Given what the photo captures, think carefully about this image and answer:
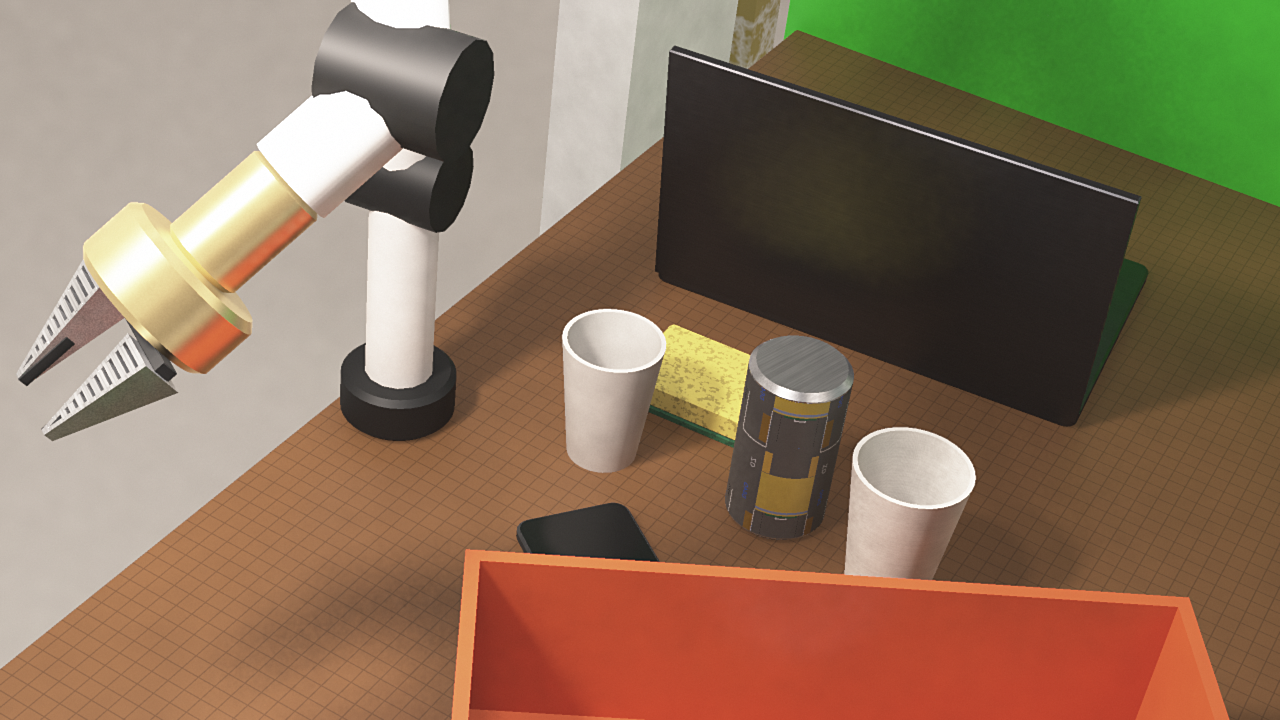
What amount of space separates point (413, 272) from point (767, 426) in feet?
0.798

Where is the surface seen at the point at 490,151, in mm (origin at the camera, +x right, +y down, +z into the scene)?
(-243, -338, 3192)

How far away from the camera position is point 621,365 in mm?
1311

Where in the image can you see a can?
[788,436]

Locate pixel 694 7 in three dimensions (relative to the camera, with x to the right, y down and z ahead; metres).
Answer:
(0.064, -0.411, 2.292)

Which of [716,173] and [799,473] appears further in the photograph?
[716,173]

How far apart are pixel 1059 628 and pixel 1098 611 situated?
0.024 metres

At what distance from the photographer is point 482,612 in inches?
42.44

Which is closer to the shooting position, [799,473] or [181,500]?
[799,473]

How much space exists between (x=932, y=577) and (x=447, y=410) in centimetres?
33.9

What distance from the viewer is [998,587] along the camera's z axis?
3.543 feet

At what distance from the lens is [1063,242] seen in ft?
4.232

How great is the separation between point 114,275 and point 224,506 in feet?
1.287

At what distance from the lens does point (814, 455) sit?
122.5cm

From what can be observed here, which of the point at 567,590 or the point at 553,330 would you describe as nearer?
the point at 567,590

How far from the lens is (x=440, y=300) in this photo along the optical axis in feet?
9.373

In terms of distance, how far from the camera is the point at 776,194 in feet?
4.515

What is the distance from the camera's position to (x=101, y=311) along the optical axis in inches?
36.44
